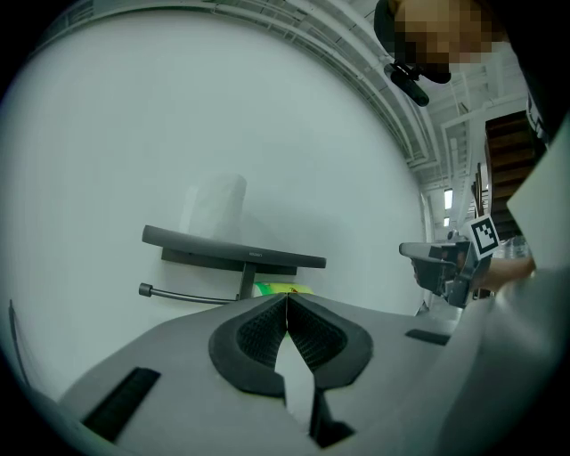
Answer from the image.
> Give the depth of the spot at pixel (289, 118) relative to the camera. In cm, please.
35.8 cm.
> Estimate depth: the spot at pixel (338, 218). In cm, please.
41.5 cm.
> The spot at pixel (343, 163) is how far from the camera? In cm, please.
46.9 cm.
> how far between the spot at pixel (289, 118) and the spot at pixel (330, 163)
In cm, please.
20.3 cm.
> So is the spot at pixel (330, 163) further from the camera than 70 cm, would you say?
No.
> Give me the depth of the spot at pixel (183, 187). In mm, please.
212 mm.
